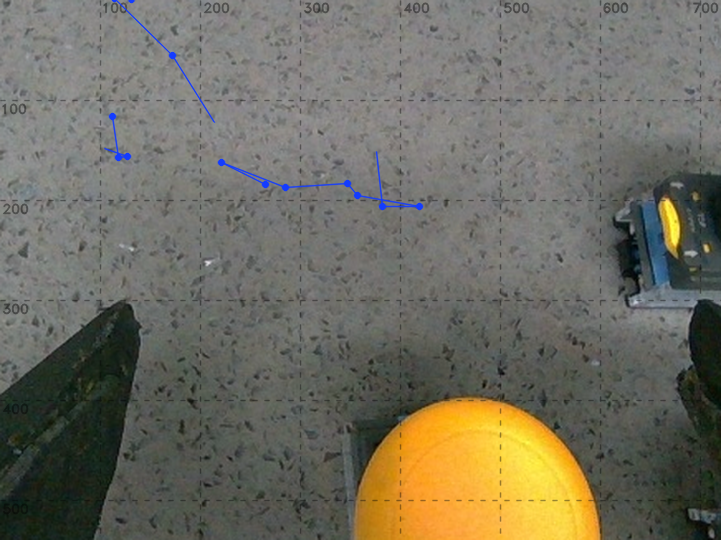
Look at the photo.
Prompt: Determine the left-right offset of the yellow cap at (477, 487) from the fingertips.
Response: right: 1 centimetre

